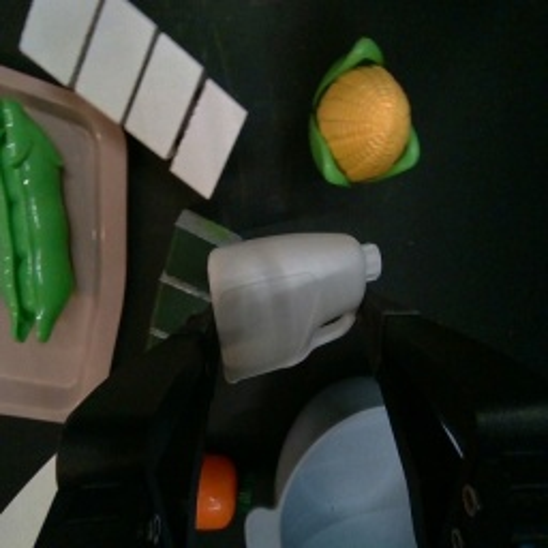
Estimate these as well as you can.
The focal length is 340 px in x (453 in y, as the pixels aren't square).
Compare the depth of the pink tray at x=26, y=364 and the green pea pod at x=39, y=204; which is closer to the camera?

green pea pod

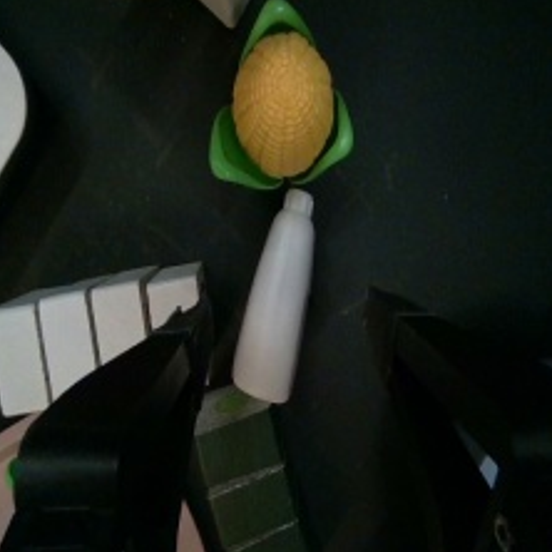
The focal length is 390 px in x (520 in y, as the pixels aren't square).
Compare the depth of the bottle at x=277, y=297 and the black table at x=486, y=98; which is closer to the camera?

bottle

